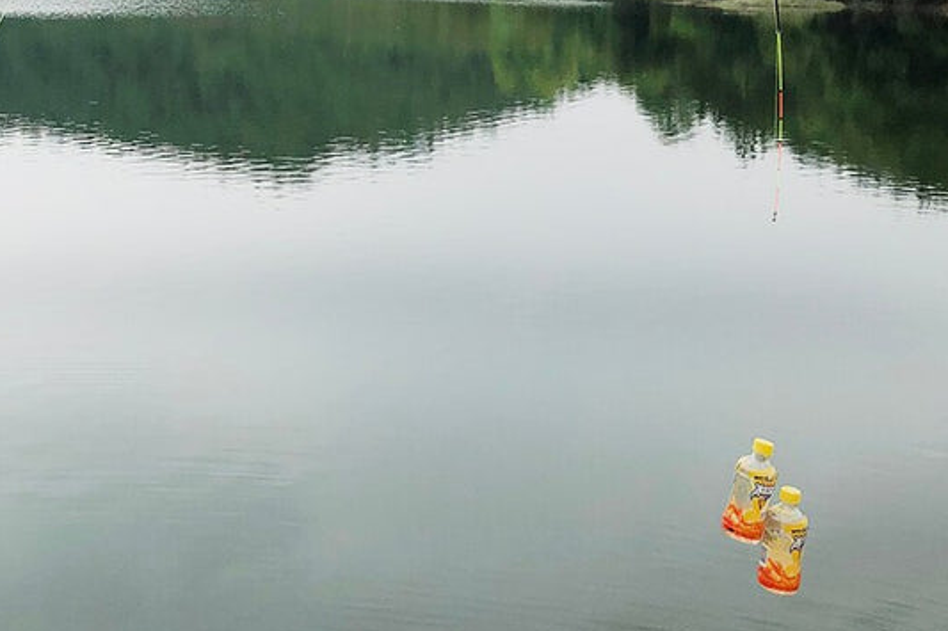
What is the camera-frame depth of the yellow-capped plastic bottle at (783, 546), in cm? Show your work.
Opposite edges: (792, 486), (776, 594)
Real size across the line of sight ≈ 38.4 cm
Size in the image = √((792 - 776)² + (594 - 486)²) = 109 px
Focal length ≈ 1410 px
Depth = focal length · real size / size in the image = 1410 · 38.4 / 109 = 496.7 cm
